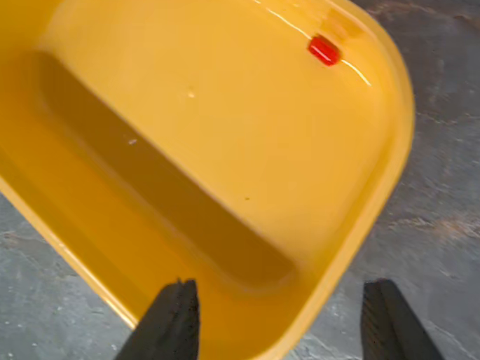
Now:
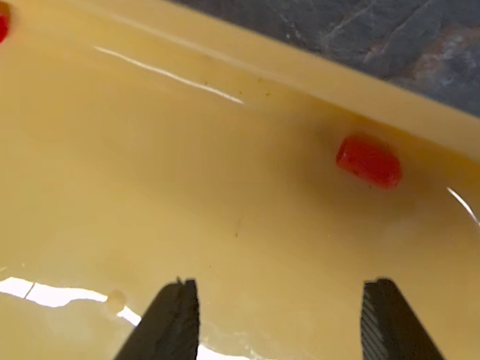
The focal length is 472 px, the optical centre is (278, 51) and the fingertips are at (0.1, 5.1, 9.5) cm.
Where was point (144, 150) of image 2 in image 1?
[221, 26]
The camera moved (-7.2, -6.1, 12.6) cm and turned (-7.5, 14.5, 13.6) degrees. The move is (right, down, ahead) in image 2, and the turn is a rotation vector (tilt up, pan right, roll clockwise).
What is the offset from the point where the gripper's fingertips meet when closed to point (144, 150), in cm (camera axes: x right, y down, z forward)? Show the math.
In image 1: (221, 26)
Lens distortion: small
Without the rotation = (221, 26) rotated by (7.5, -14.5, -13.6) degrees = (80, -10)
Disparity in y = -10 - 150 = -160 px
Pixels from centre = -10 - 51 = -61 px
Depth = (focal length · move down - pixels from centre · move ahead) / disparity = (472 · (-6.1) - (-61) · 12.6) / (-160) = (-2879.2 - (-768.6)) / (-160) = -2110.6 / (-160) = 13.2 cm
Right of the camera ≈ -3.8 cm
Down from the camera ≈ 2.6 cm
Offset = (right, down, depth) - fingertips = (-3.8, 2.6, 13.2) - (0.1, 5.1, 9.5) = (-3.9, -2.5, 3.7) cm
Is that point where the fingertips would close? no
